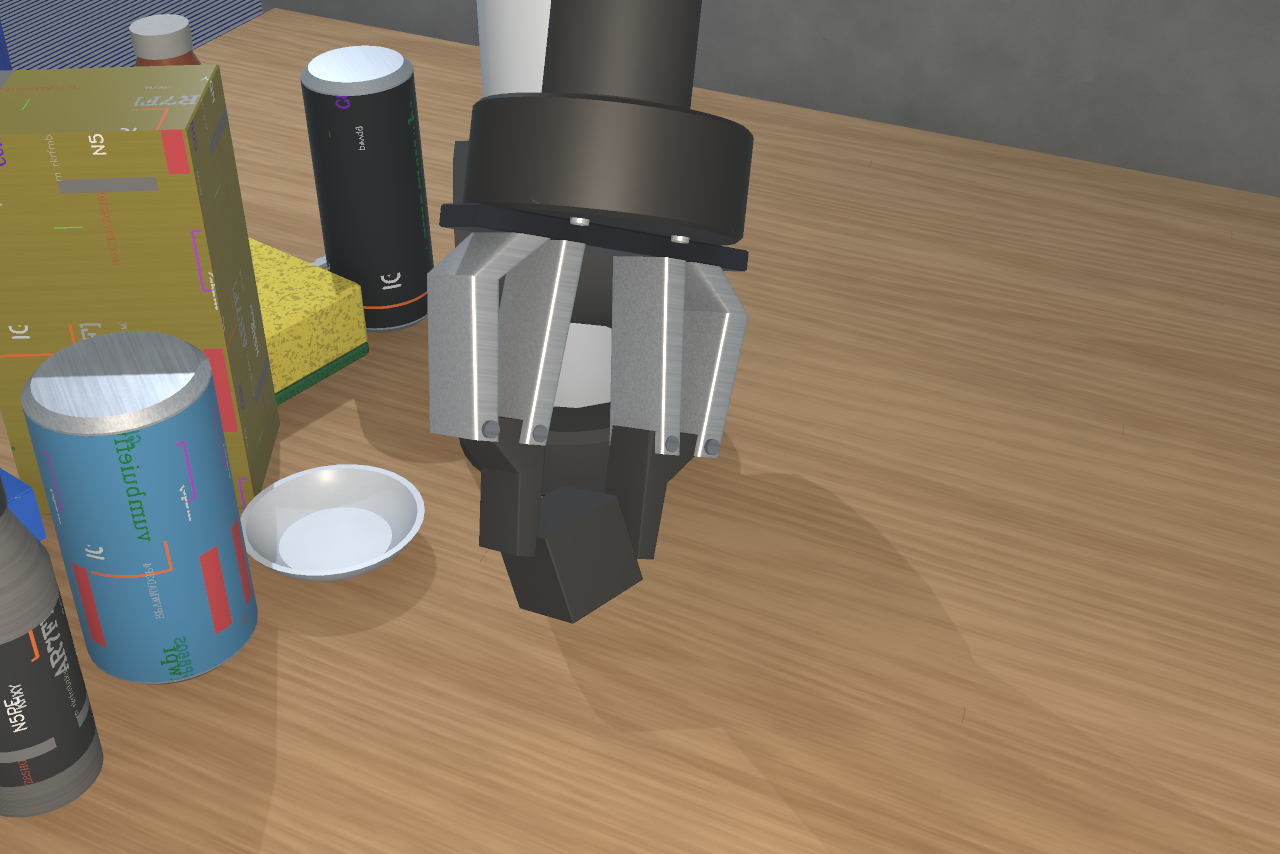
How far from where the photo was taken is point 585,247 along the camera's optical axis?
464mm

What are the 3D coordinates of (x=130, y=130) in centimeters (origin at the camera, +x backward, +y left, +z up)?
(-65.8, 19.2, 11.2)

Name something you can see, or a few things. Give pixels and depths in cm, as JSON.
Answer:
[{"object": "can", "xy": [143, 504], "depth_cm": 61.4}, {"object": "bowl", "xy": [332, 522], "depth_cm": 74.0}]

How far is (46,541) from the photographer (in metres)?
0.74

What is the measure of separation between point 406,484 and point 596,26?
33.1 centimetres

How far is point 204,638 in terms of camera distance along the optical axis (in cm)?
65.6

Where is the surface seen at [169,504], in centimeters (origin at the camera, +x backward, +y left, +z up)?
(-61.9, 16.7, -2.7)

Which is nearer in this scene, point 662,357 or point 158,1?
point 662,357

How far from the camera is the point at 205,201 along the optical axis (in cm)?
68.3

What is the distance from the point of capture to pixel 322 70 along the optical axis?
0.82m

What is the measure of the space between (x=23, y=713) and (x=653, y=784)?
215 millimetres

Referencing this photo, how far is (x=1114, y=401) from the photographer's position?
0.81 metres

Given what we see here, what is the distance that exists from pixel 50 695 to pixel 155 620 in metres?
0.06

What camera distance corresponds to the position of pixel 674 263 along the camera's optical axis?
1.542 ft

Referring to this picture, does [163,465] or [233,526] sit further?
[233,526]

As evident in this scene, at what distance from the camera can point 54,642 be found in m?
0.58

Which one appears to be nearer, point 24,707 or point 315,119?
point 24,707

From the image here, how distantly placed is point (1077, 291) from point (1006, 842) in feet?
1.26
